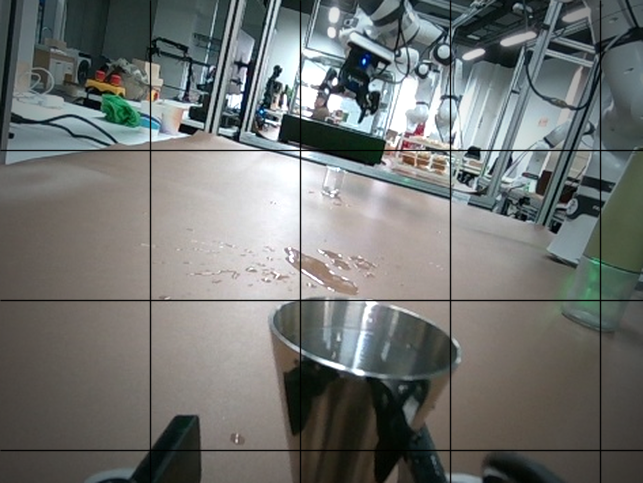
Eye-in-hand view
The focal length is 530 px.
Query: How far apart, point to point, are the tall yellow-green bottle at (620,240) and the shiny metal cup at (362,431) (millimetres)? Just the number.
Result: 623
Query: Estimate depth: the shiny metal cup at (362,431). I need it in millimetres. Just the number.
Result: 137
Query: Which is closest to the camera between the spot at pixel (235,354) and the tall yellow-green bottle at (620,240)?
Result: spot at pixel (235,354)
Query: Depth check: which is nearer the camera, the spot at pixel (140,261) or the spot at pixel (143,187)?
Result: spot at pixel (140,261)
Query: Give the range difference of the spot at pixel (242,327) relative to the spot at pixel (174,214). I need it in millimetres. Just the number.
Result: -274
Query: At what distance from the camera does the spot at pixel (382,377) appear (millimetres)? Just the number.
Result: 129
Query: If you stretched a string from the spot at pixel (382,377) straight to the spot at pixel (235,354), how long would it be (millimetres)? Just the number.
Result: 242
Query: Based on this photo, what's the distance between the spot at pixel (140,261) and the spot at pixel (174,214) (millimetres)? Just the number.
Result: 203
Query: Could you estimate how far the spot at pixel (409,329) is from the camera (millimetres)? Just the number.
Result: 176
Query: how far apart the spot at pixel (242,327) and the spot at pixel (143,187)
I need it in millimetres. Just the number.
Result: 449
